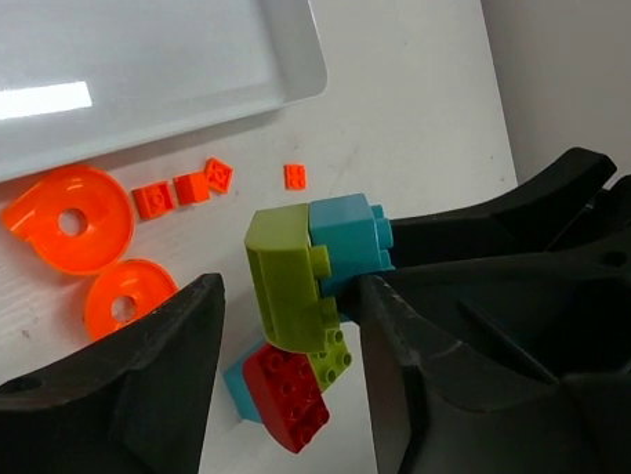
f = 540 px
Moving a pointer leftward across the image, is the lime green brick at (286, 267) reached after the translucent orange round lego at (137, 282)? no
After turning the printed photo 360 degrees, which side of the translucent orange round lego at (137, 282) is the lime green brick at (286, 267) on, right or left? right
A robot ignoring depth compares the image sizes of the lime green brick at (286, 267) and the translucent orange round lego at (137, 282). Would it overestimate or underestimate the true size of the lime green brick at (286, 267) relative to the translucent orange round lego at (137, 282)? overestimate
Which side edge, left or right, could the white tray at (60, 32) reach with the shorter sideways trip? left
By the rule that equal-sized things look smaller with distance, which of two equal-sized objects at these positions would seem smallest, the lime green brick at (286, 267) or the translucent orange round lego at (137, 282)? the translucent orange round lego
